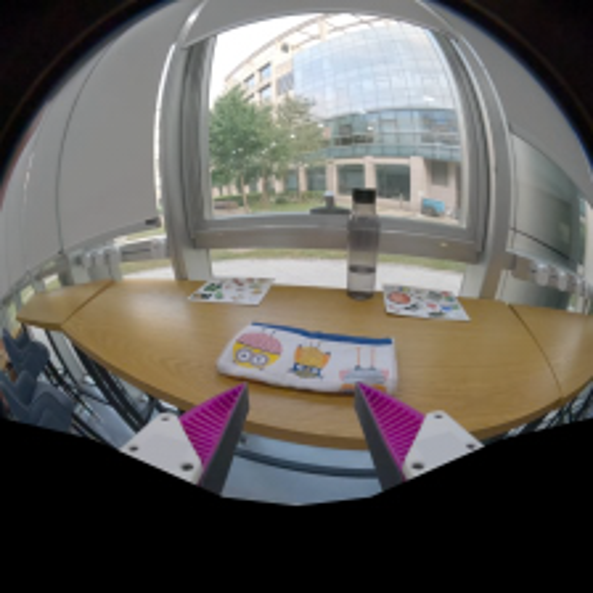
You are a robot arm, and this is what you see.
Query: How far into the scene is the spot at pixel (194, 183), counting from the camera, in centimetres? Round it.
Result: Close to 56 centimetres.
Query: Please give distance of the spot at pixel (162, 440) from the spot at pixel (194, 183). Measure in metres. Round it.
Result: Just about 0.67 metres.
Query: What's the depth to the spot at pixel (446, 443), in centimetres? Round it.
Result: 6 centimetres from the camera.
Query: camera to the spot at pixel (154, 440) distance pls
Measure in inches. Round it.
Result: Approximately 3 inches.
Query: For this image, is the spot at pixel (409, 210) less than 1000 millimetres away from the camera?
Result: yes
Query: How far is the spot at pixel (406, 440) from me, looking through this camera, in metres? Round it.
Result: Around 0.08 metres.
